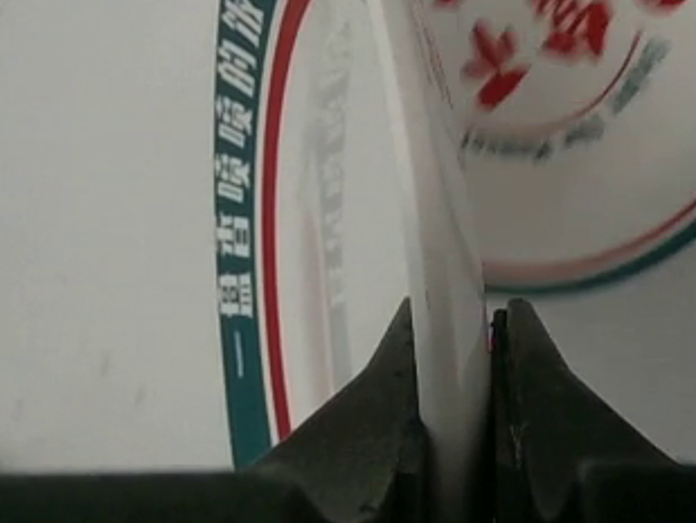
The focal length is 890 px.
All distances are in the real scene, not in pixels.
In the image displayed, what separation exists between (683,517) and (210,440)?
15.66 inches

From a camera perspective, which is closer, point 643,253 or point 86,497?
point 86,497

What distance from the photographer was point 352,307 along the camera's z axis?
23.2 centimetres

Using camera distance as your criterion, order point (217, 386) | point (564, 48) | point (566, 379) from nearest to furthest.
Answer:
1. point (566, 379)
2. point (564, 48)
3. point (217, 386)

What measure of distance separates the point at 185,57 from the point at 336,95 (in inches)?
7.12

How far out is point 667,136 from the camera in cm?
24.8

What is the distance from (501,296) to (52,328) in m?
0.274

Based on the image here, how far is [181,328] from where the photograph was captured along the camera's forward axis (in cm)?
41.4

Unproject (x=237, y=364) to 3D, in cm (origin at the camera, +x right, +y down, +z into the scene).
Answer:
(-3.1, 2.9, 26.3)

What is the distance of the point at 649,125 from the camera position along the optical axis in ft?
0.821

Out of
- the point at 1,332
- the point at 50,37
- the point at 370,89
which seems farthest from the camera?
the point at 1,332

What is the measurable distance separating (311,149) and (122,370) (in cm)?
25.3

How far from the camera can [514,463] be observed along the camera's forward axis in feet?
0.266

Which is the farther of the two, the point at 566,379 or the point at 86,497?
the point at 566,379

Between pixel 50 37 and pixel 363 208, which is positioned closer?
pixel 363 208

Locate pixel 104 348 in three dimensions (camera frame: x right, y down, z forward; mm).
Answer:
(-117, 41, 453)

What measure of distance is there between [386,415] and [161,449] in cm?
36.4

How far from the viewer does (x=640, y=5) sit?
24.4 cm

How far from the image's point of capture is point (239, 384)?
0.860 feet

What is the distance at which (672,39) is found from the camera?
9.45 inches

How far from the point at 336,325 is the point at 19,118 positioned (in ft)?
0.961

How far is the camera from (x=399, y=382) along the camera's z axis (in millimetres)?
106

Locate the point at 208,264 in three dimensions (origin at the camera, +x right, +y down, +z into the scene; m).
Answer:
(-0.059, 0.001, 0.393)
